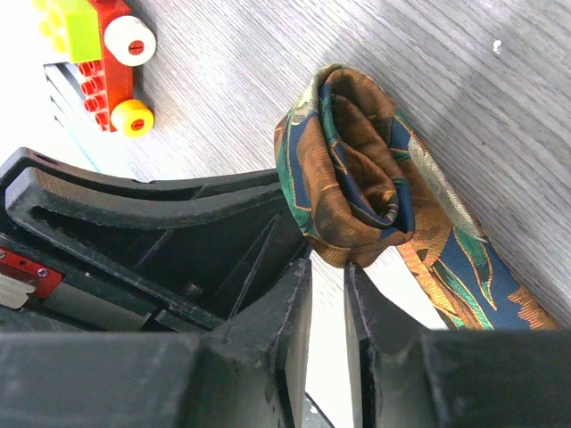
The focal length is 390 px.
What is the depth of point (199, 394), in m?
0.035
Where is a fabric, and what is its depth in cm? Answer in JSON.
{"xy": [371, 198], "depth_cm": 13.2}
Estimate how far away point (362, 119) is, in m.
0.136
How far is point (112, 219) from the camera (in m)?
0.108
